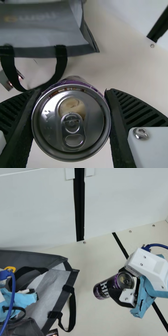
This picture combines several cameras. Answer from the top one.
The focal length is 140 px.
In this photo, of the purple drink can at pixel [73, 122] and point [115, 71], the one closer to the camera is the purple drink can at pixel [73, 122].
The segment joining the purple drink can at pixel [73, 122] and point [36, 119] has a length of 25 millimeters.
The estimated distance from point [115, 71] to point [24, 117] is 369 millimeters.
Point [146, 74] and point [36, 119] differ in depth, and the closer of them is point [36, 119].
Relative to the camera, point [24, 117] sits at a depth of 84 millimeters.
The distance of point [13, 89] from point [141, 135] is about 397 millimeters.
